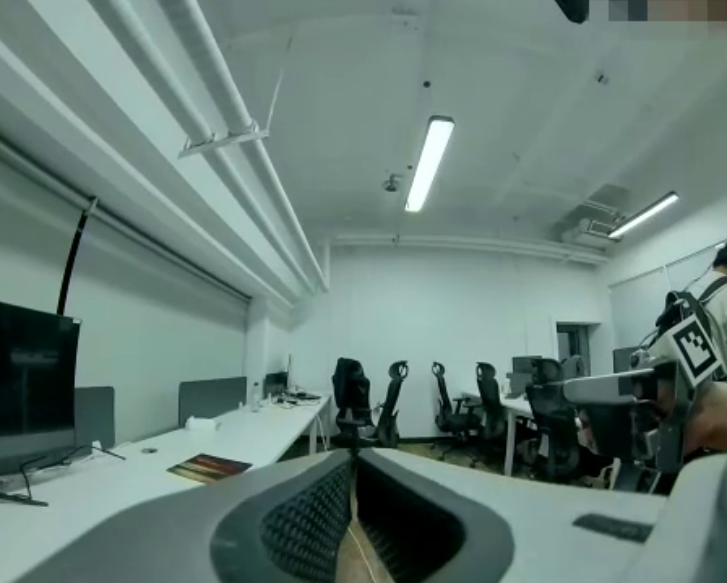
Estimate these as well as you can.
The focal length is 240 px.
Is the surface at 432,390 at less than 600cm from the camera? yes
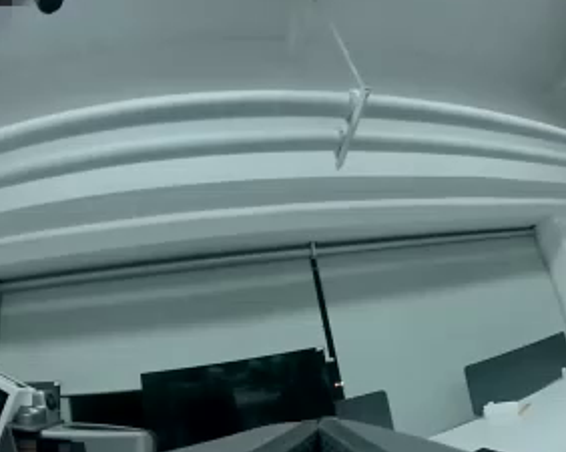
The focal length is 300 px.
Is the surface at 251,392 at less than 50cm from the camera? no
